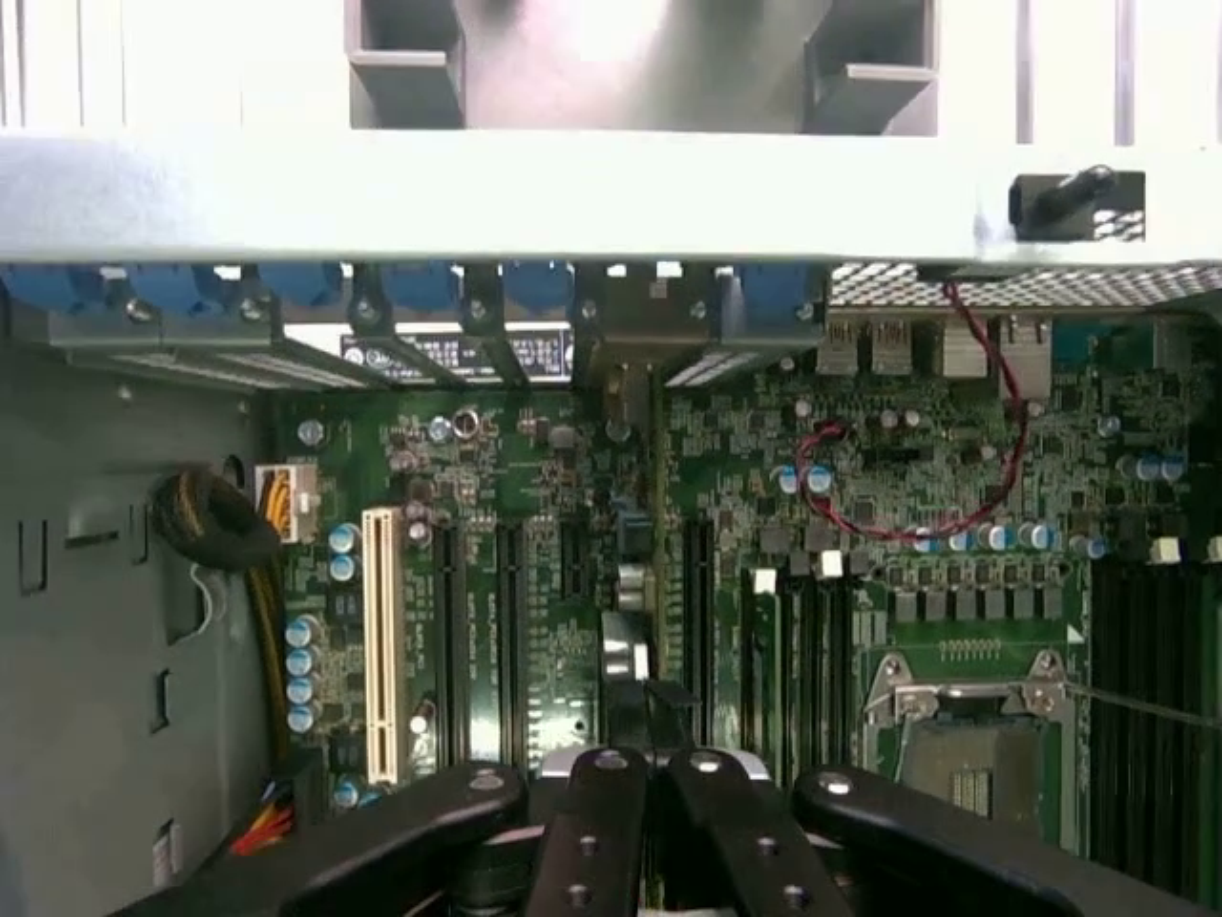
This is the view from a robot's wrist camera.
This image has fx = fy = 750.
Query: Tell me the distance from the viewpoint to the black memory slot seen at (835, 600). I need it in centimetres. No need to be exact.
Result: 25 centimetres.
